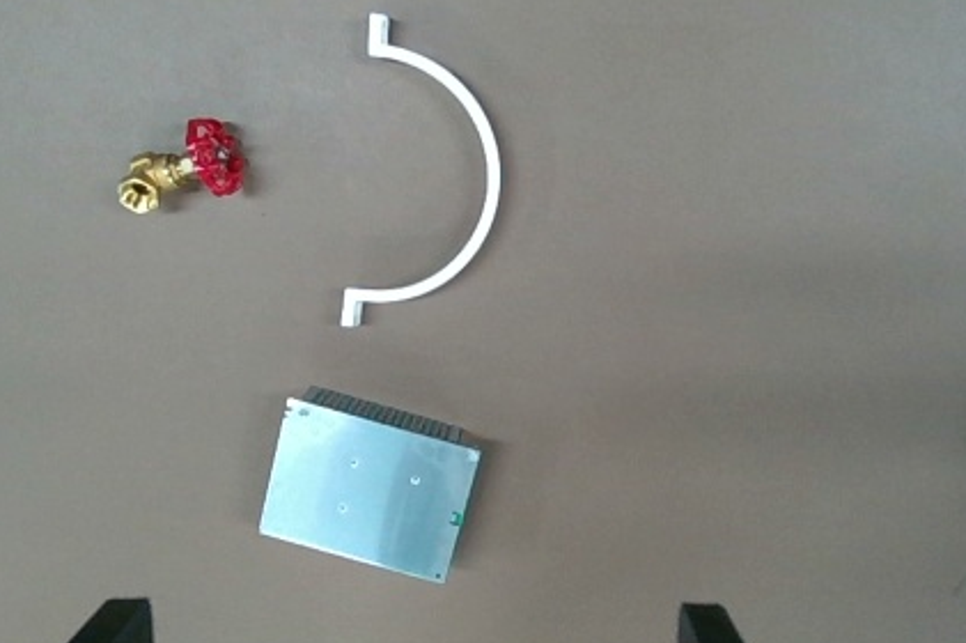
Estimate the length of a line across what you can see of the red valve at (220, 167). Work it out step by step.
True size ≈ 4.7 cm
Edges: (203, 120), (231, 194)
Size in pixels = √((231 − 203)² + (194 − 120)²) = 79 px
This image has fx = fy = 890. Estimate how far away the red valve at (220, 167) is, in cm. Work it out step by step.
Distance from the camera = focal length × true size / size in pixels = 890 × 4.7 / 79 = 52.9 cm
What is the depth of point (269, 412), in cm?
61.8
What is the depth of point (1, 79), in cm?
58.7
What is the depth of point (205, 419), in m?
0.622
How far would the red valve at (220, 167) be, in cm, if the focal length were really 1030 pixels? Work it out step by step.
Distance from the camera = focal length × true size / size in pixels = 1030 × 4.7 / 79 = 61.3 cm
